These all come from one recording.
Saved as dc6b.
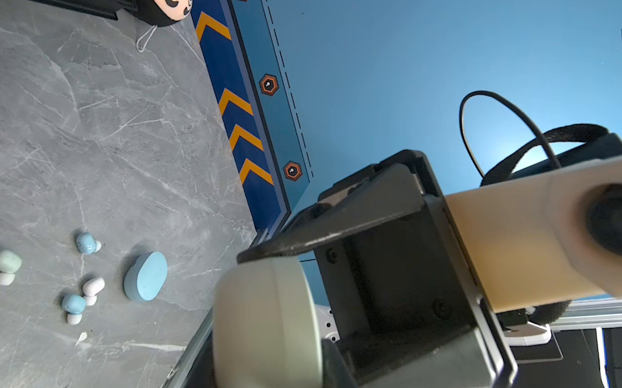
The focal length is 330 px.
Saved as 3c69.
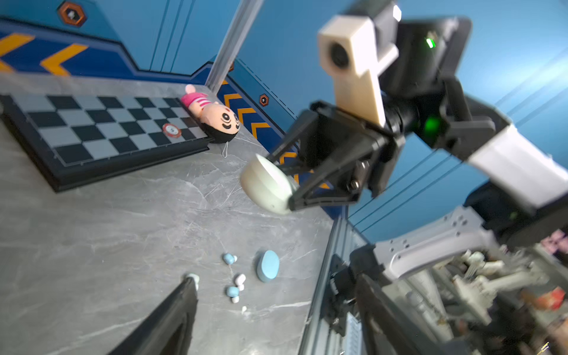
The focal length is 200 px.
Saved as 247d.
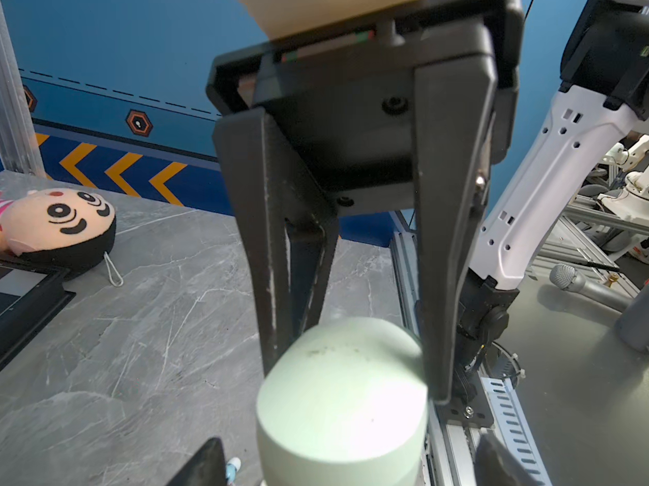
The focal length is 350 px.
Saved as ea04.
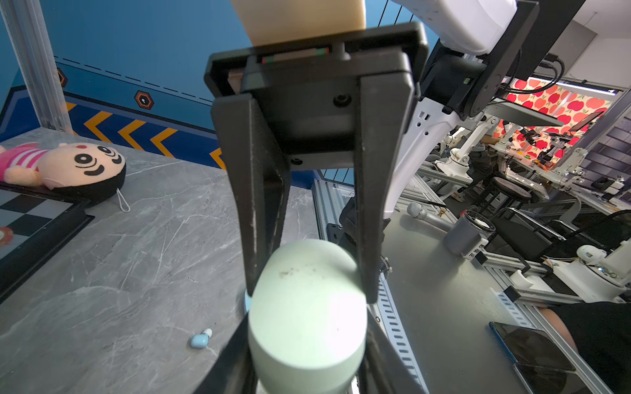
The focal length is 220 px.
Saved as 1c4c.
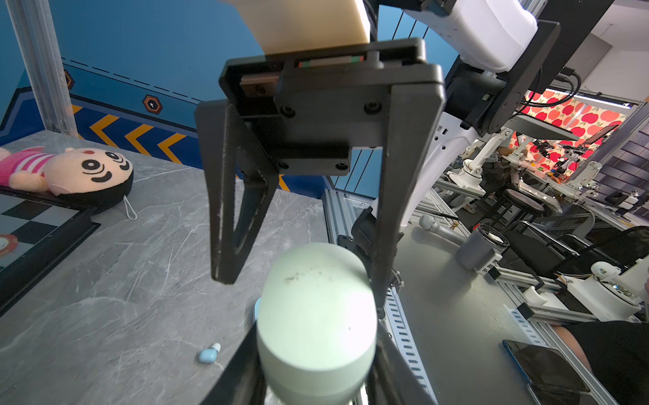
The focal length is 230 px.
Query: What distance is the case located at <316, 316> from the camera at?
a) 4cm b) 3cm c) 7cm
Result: c)
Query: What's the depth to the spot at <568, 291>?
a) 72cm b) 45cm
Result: a)
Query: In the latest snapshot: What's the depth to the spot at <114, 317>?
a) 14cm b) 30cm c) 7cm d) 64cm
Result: b)
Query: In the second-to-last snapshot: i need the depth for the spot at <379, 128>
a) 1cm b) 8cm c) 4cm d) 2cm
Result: b)
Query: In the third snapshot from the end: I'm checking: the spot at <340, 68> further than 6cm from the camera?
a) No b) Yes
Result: b)
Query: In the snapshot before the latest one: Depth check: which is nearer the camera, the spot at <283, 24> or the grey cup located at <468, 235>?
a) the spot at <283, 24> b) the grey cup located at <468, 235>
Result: a)
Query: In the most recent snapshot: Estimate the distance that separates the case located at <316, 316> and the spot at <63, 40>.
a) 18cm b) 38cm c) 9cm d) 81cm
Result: d)
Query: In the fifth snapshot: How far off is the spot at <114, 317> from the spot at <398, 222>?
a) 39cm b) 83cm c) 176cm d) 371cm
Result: a)
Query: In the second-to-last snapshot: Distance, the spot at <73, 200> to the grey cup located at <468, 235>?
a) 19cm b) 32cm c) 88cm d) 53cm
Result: c)
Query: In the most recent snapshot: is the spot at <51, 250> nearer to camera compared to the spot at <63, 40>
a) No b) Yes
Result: b)
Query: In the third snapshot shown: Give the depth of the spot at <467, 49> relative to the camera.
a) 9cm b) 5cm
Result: a)
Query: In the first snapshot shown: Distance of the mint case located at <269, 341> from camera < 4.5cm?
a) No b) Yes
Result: a)
